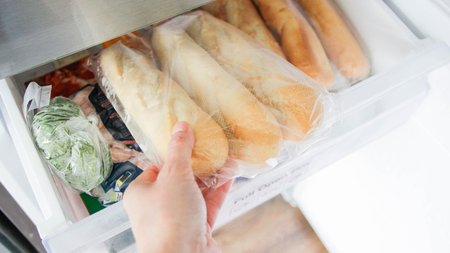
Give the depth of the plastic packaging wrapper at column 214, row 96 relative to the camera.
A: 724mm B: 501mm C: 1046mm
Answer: B: 501mm
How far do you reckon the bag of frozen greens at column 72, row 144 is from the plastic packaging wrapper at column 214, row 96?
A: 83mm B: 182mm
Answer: B: 182mm
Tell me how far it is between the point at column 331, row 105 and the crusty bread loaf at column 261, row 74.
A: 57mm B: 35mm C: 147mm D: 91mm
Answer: D: 91mm
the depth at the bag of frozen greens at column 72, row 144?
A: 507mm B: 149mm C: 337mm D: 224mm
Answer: A: 507mm
